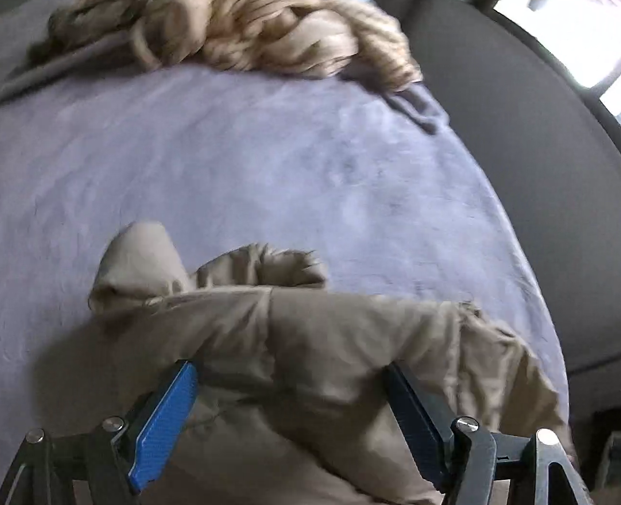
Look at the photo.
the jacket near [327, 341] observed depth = 12 centimetres
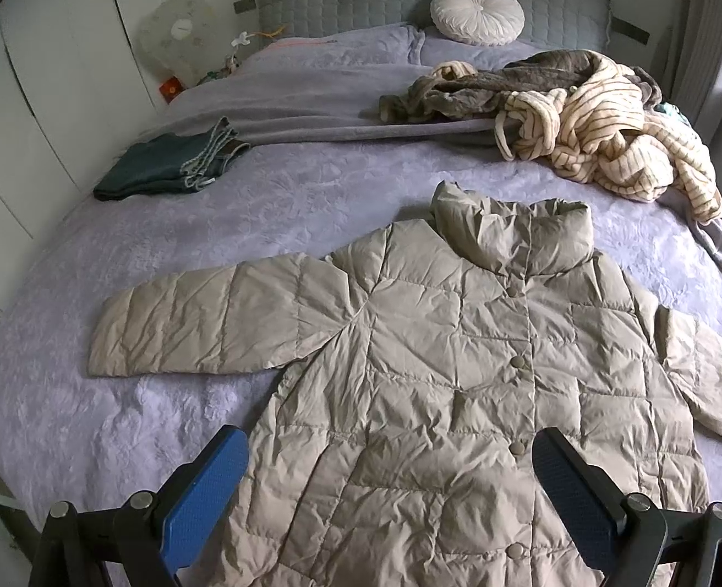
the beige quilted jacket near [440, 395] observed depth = 33 centimetres
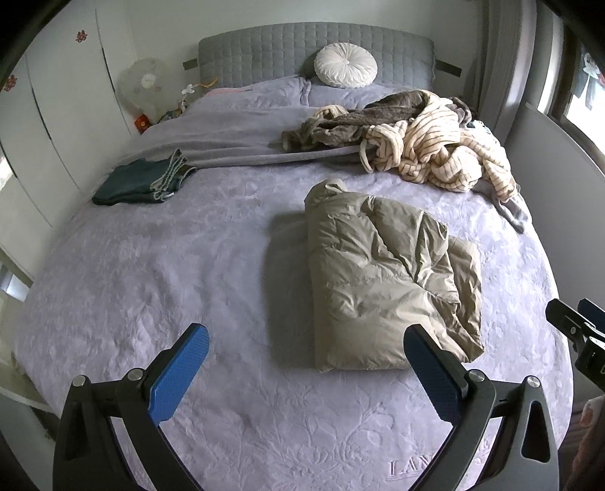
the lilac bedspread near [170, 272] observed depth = 46 centimetres
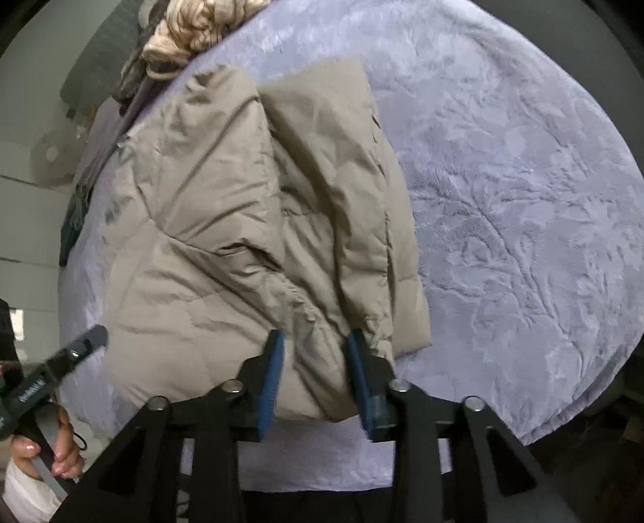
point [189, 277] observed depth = 14 centimetres
